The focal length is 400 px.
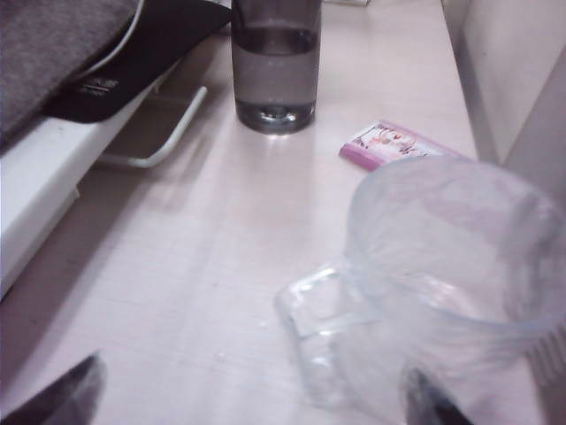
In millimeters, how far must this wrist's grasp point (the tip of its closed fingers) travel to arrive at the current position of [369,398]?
111

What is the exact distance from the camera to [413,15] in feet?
1.784

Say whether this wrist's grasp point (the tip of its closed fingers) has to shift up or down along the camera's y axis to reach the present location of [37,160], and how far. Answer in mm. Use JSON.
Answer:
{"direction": "up", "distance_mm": 66}

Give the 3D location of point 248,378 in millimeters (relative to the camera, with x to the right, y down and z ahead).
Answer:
(-20, 78, 191)

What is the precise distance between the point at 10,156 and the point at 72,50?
93 millimetres

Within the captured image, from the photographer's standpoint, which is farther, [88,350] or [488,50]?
[488,50]

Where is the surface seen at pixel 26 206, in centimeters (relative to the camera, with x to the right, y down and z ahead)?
(-12.5, -0.3, 19.1)

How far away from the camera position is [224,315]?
0.215 m

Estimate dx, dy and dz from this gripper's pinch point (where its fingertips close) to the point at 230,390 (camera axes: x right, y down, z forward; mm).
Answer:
(-19, 44, 92)

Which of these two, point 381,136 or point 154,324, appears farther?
point 381,136

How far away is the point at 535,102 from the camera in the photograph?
1.022ft

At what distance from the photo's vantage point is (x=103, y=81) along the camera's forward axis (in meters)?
0.268

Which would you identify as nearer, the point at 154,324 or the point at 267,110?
the point at 154,324

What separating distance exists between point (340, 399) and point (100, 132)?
0.649 feet

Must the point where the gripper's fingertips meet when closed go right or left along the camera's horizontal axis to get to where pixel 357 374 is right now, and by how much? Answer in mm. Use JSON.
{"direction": "right", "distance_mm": 41}

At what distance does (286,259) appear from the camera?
243mm

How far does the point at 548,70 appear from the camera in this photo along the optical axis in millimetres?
297

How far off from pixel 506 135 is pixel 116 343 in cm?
34.7

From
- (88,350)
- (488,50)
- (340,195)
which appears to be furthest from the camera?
(488,50)

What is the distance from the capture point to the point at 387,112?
1.206 ft

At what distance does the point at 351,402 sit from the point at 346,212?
0.124m

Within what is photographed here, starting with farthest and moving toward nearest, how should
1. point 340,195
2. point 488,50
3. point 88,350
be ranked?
point 488,50
point 340,195
point 88,350

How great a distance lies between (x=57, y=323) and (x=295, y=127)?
0.727 feet

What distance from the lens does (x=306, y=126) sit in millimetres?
347

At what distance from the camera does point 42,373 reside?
0.626 ft

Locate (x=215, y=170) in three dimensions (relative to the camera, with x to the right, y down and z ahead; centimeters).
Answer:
(-5.6, -3.2, 30.1)

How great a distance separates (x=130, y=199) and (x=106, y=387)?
0.424ft
